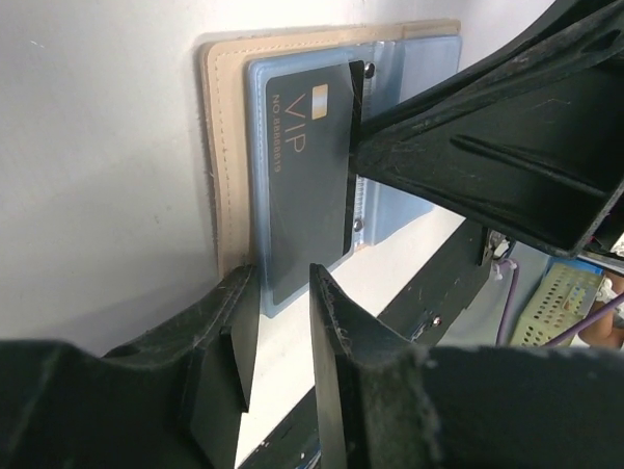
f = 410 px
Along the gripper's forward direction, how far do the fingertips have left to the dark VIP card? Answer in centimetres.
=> About 3.6 cm.
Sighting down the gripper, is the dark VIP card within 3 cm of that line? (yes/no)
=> No.
